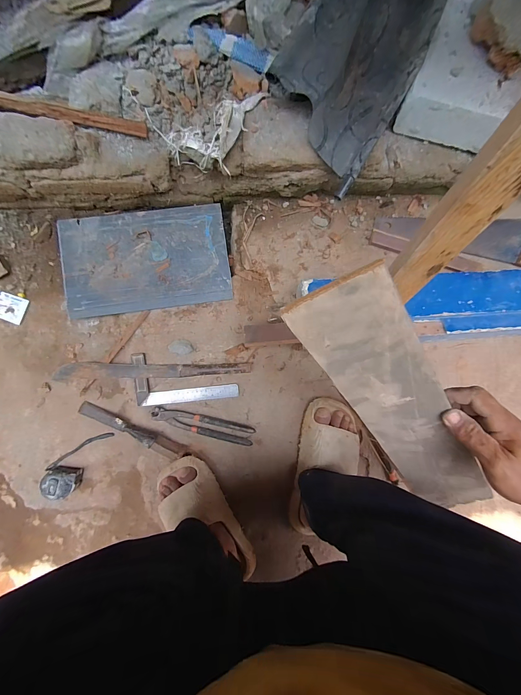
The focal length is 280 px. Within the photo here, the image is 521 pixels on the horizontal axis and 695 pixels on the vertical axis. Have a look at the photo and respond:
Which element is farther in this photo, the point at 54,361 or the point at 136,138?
the point at 54,361

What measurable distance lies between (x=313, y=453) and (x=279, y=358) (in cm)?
21.1

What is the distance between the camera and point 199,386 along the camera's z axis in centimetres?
60.4

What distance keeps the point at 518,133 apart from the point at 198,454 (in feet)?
2.076

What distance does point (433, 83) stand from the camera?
0.454m

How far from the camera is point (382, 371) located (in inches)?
12.05

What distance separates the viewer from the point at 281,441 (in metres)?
0.618

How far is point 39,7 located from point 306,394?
2.597ft

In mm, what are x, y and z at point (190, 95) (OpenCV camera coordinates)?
(-117, -420, 465)

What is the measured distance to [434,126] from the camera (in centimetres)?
50.0

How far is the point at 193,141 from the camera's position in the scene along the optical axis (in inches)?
18.25

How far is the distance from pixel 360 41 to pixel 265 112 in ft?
0.694

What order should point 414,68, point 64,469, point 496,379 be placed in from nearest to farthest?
point 414,68 < point 64,469 < point 496,379

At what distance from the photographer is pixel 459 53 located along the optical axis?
0.463 m

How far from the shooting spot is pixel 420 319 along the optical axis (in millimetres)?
569

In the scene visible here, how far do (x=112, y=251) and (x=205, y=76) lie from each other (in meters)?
0.358

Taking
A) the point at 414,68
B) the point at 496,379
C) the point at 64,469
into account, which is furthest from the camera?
the point at 496,379

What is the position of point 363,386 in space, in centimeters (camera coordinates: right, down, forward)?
(11.7, 4.5, 31.8)

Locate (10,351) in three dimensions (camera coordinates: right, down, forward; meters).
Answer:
(-0.530, 0.009, 0.590)

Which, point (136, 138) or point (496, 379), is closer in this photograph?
point (136, 138)

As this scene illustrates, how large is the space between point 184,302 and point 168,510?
42.3 cm

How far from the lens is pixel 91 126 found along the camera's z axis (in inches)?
18.26
